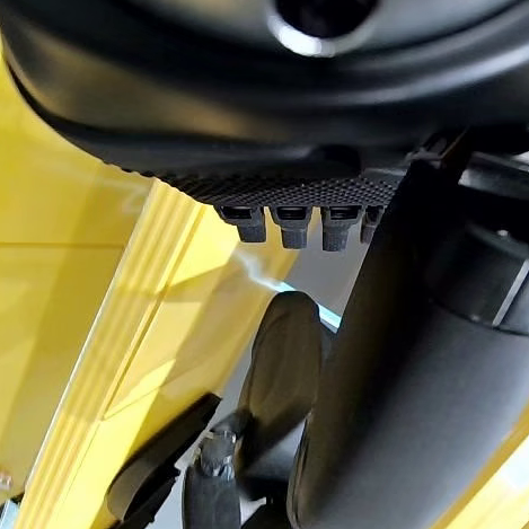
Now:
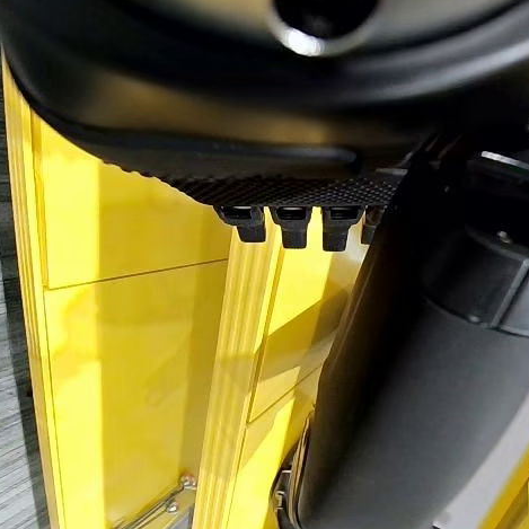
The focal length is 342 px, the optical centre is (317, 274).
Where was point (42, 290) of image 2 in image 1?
out of view
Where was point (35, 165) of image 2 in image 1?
out of view
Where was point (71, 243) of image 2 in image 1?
out of view
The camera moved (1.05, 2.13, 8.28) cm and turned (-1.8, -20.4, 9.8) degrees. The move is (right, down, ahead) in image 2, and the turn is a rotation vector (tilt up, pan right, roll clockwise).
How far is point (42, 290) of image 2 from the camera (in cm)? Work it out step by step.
Same point in image 1: out of view, so can't triangulate
Estimated depth ≈ 54.8 cm
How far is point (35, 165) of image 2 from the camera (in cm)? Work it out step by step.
Same point in image 1: out of view, so can't triangulate
Estimated depth ≈ 48.2 cm
